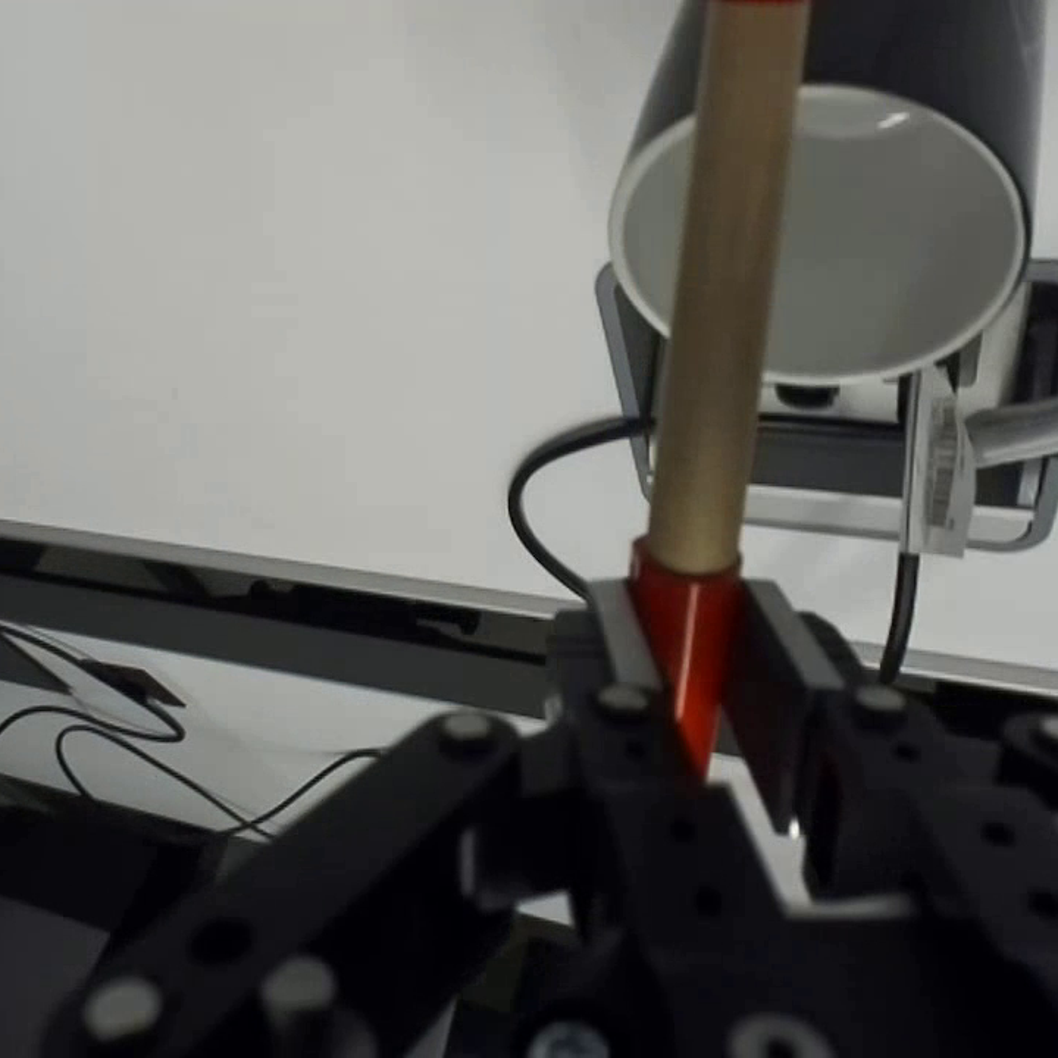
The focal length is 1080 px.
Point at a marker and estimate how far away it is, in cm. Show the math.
Pixel: (723, 281)
Opposite edges: (661, 377), (760, 389)
Span in pixels = sqrt((760 - 661)^2 + (389 - 377)^2) = 100 px
True span: about 1.3 cm
Distance = focal length * true span / span in pixels = 1080 * 1.3 / 100 = 14.0 cm
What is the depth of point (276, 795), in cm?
119.6
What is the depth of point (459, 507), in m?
0.551
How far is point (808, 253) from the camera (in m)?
0.250
